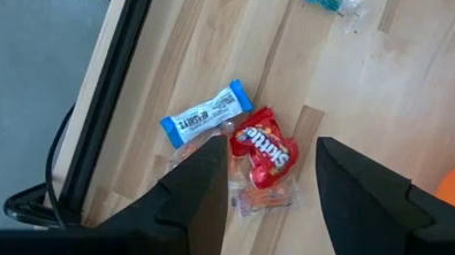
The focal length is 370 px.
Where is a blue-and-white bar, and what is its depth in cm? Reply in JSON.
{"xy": [203, 116], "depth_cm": 37.3}
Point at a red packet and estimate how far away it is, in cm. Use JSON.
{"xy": [264, 153], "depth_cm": 35.6}
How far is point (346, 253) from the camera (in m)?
0.08
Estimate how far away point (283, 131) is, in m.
0.38
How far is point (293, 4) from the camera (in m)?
0.38
